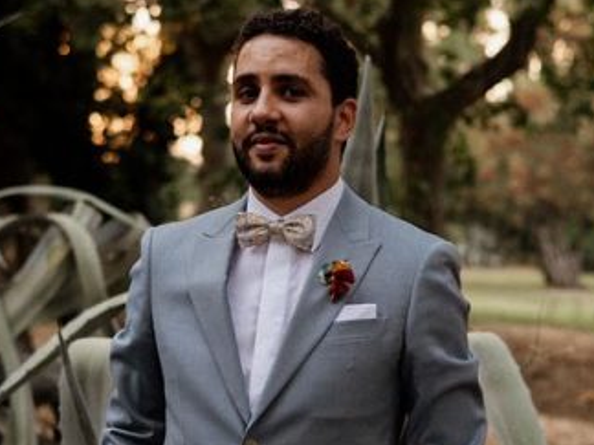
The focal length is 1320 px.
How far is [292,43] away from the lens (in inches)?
78.5

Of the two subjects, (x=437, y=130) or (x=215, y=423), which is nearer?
(x=215, y=423)

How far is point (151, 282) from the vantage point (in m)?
2.12

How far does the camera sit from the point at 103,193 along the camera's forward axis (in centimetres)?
1595

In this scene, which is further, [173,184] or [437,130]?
[173,184]

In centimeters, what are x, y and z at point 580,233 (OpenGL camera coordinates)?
(851, -34, -3981)

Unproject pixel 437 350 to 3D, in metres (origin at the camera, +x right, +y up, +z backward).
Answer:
(0.21, -0.19, -1.96)

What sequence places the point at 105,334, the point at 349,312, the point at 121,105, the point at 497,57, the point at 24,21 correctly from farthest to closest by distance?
the point at 121,105
the point at 24,21
the point at 497,57
the point at 105,334
the point at 349,312

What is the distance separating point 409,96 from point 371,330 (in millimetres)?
8938

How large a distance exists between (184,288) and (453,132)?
1023cm

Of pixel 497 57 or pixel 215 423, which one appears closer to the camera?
pixel 215 423

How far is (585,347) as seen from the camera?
12.9 metres

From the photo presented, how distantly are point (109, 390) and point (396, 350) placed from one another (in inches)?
52.8

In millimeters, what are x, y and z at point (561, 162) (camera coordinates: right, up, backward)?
(7110, 1611, -35677)

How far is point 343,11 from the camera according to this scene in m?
11.0

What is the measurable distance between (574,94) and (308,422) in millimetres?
12164

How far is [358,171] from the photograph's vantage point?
325 centimetres

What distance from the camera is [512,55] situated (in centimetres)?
977

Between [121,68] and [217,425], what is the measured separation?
14.1 meters

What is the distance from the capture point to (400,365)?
2001 millimetres

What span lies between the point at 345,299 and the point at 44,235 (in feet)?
9.43

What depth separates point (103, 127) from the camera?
52.6ft

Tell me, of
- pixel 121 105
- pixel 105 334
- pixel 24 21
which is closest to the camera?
pixel 105 334
